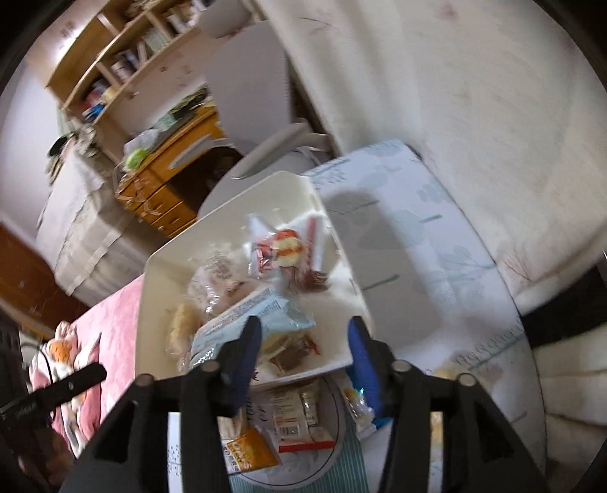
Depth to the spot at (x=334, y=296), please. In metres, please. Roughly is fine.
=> around 0.27 m
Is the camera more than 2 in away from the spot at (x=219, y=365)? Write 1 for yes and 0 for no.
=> 1
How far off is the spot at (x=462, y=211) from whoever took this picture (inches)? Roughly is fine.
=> around 10 in
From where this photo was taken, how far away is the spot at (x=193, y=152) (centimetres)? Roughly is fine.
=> around 81 cm
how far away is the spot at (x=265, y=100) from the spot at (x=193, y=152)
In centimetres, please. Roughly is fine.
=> around 41 cm
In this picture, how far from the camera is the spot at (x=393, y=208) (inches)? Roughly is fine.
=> around 12 in
